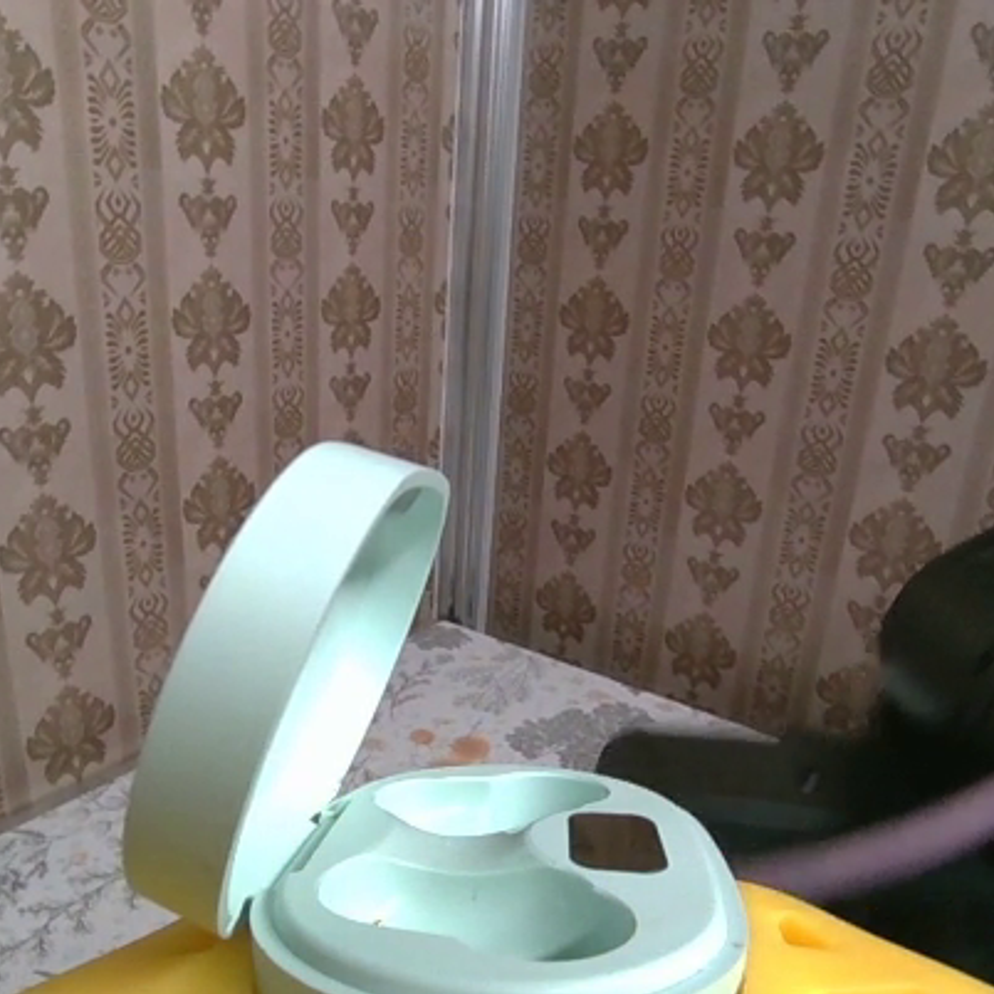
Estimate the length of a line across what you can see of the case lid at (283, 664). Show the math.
Actual size ≈ 3.6 cm
Endpoints: (170, 909), (381, 456)
Size in pixels = sqrt((381 - 170)^2 + (909 - 456)^2) = 500 px
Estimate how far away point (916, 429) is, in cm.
70.4
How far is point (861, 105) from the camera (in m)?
0.668
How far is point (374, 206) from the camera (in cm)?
77.4
